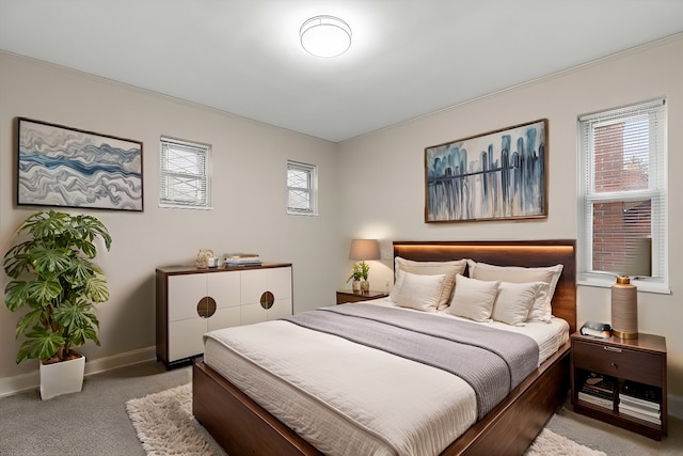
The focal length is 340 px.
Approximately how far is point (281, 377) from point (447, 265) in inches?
90.5

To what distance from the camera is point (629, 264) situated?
2.37 m

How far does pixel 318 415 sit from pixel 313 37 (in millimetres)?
2257

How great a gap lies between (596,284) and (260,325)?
8.81 ft

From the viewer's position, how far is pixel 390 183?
442 cm

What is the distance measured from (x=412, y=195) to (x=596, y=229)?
6.04 ft

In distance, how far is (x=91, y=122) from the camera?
122 inches

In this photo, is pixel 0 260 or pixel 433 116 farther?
pixel 433 116

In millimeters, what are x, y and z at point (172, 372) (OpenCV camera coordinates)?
(-1541, 1313, 3139)

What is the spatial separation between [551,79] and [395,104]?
144cm

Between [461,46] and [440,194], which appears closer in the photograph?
[461,46]

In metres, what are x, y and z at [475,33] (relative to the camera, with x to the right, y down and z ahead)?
(0.95, -1.38, 2.45)

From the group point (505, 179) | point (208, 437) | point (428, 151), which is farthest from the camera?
point (428, 151)

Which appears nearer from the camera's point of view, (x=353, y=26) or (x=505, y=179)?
(x=353, y=26)

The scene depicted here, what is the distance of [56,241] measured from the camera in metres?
2.73

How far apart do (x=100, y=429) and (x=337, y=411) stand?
1820 mm

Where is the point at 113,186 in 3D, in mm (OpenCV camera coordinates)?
(-2111, -386, 3191)

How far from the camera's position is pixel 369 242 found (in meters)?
4.39

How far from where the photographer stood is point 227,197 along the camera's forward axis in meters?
4.02

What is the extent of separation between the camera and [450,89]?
334 cm

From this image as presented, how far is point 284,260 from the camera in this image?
179 inches

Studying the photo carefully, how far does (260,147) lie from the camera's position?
4328 millimetres

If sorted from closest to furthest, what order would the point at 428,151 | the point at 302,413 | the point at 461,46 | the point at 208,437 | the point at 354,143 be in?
1. the point at 302,413
2. the point at 208,437
3. the point at 461,46
4. the point at 428,151
5. the point at 354,143
